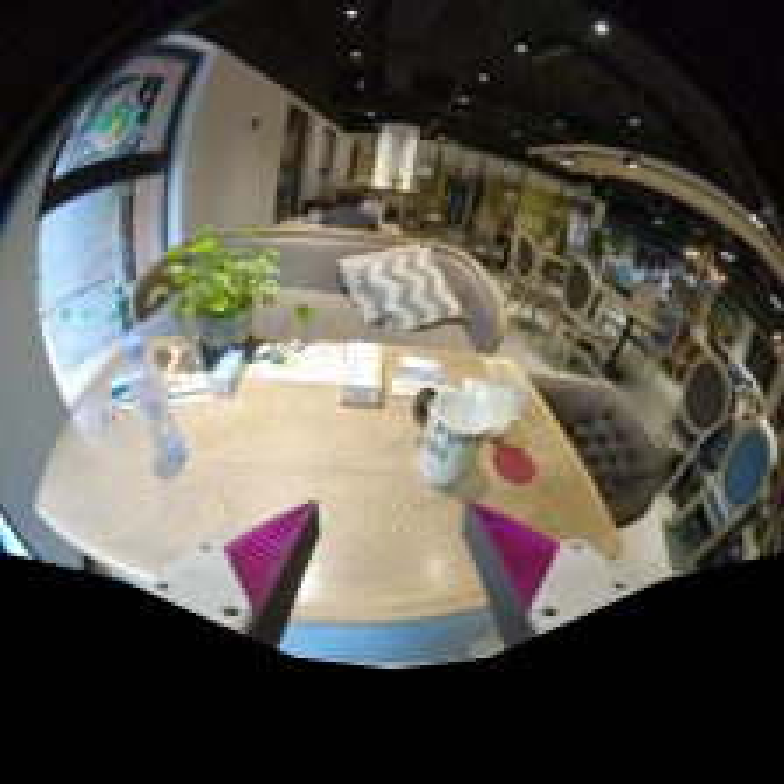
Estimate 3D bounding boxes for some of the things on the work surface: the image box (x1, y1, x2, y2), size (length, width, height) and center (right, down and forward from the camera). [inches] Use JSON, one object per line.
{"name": "white mug", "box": [413, 388, 494, 486], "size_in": [5.1, 3.9, 5.1], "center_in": [2.8, 2.6, 18.4]}

